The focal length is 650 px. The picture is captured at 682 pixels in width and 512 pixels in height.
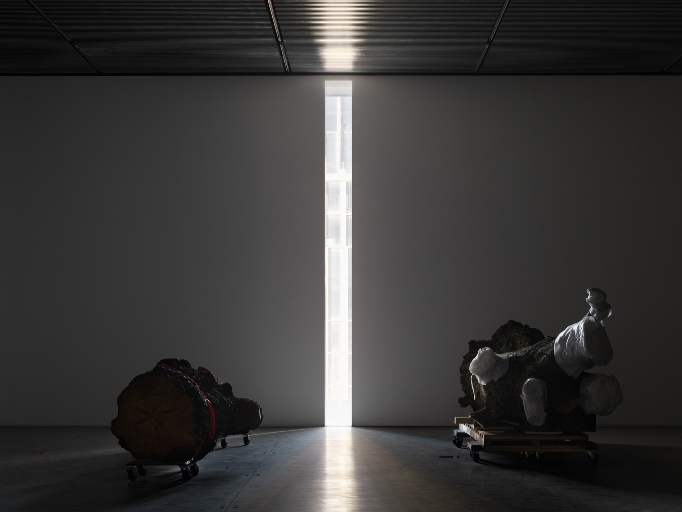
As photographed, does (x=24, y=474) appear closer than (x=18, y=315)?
Yes

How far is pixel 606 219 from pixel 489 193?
156cm

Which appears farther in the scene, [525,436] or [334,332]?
[334,332]

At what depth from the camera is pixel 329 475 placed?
549cm

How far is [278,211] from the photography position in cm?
848

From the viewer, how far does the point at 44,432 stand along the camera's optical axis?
7786 mm

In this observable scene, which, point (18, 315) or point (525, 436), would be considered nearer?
point (525, 436)

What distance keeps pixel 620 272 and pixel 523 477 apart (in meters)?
4.03

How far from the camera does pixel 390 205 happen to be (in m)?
8.49

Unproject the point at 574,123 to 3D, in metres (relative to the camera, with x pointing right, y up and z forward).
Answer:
(3.10, 1.75, 8.60)

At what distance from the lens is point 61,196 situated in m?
8.52

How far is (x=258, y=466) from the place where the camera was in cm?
581

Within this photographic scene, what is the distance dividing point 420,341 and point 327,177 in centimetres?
249

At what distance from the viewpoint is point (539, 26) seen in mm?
7373

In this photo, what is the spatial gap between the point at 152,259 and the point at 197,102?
7.10ft

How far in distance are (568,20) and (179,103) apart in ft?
16.1

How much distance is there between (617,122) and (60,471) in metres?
7.72

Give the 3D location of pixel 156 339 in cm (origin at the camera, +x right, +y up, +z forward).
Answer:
(-239, -108, 836)

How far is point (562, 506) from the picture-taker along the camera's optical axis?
14.7 feet

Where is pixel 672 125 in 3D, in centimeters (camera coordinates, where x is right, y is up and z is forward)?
(439, 173, 861)

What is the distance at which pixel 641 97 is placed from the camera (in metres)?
8.62
